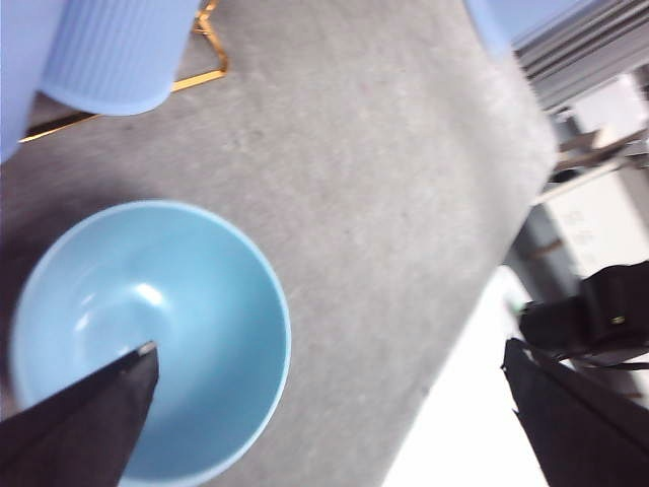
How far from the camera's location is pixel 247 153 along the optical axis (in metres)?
0.338

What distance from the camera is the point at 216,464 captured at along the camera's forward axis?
0.198m

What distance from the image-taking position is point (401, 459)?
1.141 feet

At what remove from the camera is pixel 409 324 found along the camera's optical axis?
40.3cm

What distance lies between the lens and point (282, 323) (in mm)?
244

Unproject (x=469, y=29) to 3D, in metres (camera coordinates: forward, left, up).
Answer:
(0.715, -0.211, 0.331)

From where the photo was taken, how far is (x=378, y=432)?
1.118ft

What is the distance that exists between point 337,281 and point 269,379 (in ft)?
0.451

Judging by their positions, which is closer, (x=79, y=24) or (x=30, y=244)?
(x=79, y=24)

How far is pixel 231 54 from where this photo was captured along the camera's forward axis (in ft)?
1.178

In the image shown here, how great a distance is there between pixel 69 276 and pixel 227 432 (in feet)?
0.327

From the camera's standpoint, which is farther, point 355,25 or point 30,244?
point 355,25

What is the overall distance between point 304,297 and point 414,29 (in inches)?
16.60

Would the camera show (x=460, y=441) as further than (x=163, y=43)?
Yes

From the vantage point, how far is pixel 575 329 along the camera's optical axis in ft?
1.586

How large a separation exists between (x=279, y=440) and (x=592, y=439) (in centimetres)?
23.1

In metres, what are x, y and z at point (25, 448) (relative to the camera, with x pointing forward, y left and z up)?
(0.077, 0.051, -0.034)

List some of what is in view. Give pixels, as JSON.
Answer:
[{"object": "bowl", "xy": [153, 335]}]
